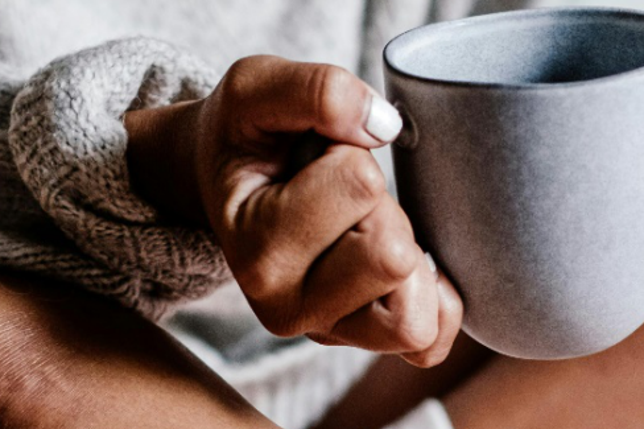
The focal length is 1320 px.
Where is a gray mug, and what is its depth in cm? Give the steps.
Location: (550, 168)
Edge pixels: (525, 11), (579, 354)
Apparent size = sqrt((579 - 525)^2 + (354 - 11)^2) = 347 px
Real size ≈ 9.6 cm
Distance from the camera = focal length * real size / apparent size = 1320 * 9.6 / 347 = 36.5 cm
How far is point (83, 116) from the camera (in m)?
0.404
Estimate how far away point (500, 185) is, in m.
0.352
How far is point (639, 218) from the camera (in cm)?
36.3
